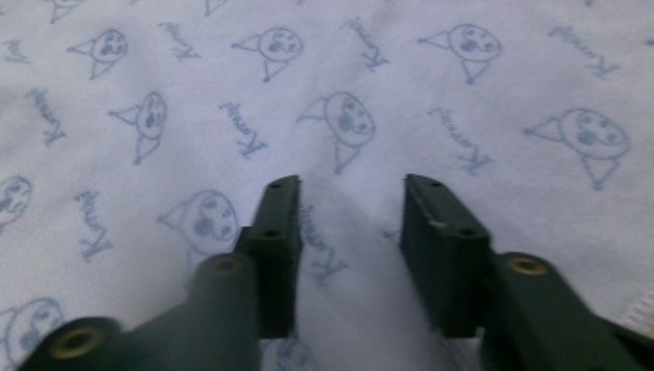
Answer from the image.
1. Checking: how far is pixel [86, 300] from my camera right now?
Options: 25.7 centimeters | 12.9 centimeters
12.9 centimeters
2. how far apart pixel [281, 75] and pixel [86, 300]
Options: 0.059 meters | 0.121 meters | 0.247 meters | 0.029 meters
0.121 meters
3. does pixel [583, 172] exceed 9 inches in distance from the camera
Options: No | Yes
No
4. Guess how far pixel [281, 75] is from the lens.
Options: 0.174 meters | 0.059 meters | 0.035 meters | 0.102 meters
0.174 meters
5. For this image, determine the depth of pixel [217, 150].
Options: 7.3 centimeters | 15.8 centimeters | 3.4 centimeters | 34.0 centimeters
15.8 centimeters
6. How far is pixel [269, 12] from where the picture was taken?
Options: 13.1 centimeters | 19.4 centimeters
19.4 centimeters
